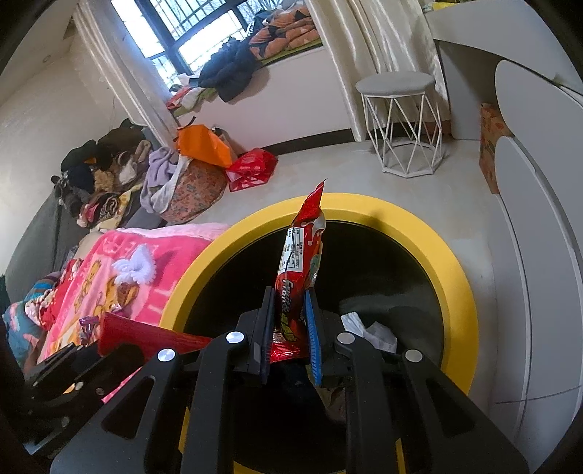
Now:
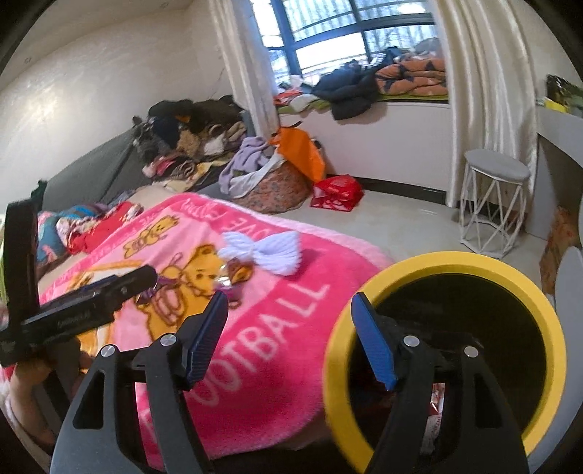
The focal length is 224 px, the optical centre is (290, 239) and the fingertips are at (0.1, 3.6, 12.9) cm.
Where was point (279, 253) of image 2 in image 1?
[142, 266]
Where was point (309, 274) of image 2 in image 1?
[165, 276]
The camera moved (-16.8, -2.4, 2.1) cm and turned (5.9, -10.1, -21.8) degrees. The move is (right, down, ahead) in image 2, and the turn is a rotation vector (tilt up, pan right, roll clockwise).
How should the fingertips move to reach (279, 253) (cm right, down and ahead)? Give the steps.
Match in image 1: (142, 266)
Lens distortion: too large to triangulate
Estimated depth ≈ 30.8 cm
Right of the camera = (x − centre x) × depth / focal length = (279 − 290) × 30.8 / 224 = -1.5 cm
Down from the camera = (y − centre y) × depth / focal length = (253 − 239) × 30.8 / 224 = 1.9 cm
From the fingertips = (right, down, depth) − fingertips = (-1.5, 1.9, 30.8) − (0.1, 3.6, 12.9) = (-1.6, -1.7, 17.9) cm
Would closing now pinch that exact spot? no
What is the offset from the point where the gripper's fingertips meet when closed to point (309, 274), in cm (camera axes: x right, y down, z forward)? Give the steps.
Match in image 1: (165, 276)
Lens distortion: too large to triangulate
Estimated depth ≈ 29.2 cm
Right of the camera = (x − centre x) × depth / focal length = (309 − 290) × 29.2 / 224 = 2.5 cm
Down from the camera = (y − centre y) × depth / focal length = (274 − 239) × 29.2 / 224 = 4.6 cm
From the fingertips = (right, down, depth) − fingertips = (2.5, 4.6, 29.2) − (0.1, 3.6, 12.9) = (2.4, 1.0, 16.3) cm
Would closing now pinch that exact spot? no
